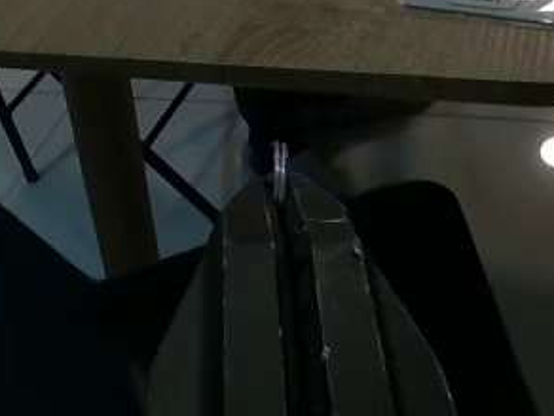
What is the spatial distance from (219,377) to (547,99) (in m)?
0.17

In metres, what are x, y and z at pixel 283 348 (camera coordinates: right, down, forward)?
(0.001, 0.013, 0.078)

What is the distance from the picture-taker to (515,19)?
23.9 cm

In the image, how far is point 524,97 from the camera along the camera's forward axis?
22.4 cm

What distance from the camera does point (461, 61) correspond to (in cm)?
23.2

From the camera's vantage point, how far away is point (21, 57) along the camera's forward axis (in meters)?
0.30

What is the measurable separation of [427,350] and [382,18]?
0.19 metres

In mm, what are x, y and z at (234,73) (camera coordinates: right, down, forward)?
(-14, -45, 260)

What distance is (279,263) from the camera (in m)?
0.09

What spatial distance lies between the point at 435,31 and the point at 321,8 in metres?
0.04

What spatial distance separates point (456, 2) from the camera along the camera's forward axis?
250 mm

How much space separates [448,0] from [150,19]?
112 mm

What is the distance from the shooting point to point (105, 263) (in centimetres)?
65.6

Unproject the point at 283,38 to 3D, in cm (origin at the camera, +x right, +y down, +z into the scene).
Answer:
(0.3, -5.7, 26.1)

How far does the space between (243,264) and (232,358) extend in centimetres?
1.3

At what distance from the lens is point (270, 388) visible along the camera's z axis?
7.3 centimetres

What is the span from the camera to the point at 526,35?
0.23 meters
